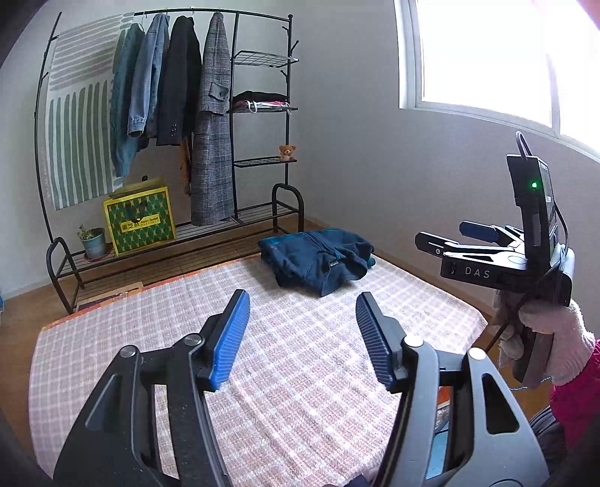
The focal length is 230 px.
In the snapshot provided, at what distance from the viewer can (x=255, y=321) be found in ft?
1.52

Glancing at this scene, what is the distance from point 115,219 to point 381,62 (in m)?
1.53

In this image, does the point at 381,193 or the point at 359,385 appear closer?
the point at 359,385

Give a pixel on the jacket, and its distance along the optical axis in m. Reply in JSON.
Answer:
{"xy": [319, 259], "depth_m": 0.606}

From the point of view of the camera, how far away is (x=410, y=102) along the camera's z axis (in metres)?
0.94

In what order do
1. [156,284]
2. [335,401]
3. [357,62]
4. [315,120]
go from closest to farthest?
[335,401]
[156,284]
[357,62]
[315,120]

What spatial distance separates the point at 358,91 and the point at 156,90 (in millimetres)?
1056

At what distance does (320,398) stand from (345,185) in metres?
1.30

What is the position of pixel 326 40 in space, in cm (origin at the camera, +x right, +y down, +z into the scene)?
(18.0, -133.4, 113.9)

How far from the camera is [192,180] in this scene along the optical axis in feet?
2.81

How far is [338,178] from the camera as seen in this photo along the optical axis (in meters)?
1.47

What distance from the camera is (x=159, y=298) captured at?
0.51 metres

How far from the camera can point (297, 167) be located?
1.78 metres

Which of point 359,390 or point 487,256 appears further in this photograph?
point 359,390

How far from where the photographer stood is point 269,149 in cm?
154.1

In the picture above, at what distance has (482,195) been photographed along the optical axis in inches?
29.84

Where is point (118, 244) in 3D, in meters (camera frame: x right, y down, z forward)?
(-0.825, 0.037, 0.804)

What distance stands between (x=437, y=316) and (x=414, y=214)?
724 mm
